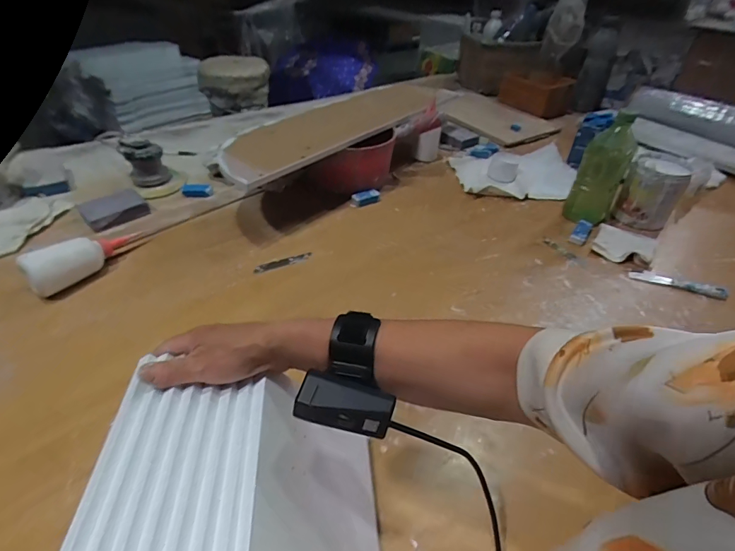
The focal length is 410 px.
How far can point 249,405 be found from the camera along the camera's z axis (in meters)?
0.335

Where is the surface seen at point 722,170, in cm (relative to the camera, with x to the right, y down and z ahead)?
(82.6, -24.4, 95.8)

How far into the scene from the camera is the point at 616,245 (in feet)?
2.459

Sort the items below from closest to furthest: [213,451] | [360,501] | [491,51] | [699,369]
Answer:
[699,369], [213,451], [360,501], [491,51]

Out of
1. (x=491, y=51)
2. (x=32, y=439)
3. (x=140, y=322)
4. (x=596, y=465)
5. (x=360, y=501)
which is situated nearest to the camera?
(x=596, y=465)

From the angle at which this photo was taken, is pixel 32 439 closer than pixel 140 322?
Yes

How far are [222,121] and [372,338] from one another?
965 millimetres

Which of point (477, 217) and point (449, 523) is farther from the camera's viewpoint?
point (477, 217)

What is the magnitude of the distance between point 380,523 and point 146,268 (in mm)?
496

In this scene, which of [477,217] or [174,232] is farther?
[477,217]

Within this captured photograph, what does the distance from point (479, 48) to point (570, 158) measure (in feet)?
2.164

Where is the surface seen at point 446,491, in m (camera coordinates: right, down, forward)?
(0.080, 0.220, 0.420)

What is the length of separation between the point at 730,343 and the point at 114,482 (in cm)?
38.0

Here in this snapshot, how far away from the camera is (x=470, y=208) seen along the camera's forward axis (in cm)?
86.1

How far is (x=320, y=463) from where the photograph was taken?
35.4cm

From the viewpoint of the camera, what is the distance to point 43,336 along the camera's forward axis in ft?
1.780

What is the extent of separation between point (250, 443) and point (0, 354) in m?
0.435

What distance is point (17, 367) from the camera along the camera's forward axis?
506 mm

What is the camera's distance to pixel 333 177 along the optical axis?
2.754 ft

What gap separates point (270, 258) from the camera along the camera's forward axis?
27.25 inches

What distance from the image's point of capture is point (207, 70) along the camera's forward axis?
6.138 feet

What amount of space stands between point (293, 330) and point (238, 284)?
339mm

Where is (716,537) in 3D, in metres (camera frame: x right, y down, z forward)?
(0.135, 0.101, 0.159)
